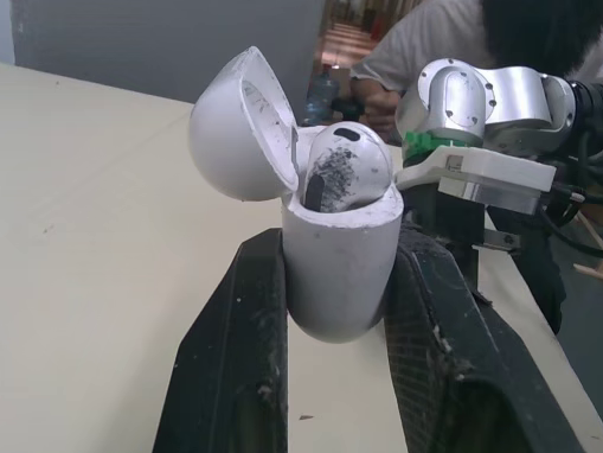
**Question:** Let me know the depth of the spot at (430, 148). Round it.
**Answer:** Maybe 12 inches.

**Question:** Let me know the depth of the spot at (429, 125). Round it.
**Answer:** Maybe 12 inches.

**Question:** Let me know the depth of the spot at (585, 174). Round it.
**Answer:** Maybe 12 inches.

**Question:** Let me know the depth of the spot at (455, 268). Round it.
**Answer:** Maybe 3 inches.

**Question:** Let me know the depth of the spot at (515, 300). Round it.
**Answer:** Maybe 14 inches.

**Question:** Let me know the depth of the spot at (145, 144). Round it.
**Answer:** Maybe 19 inches.

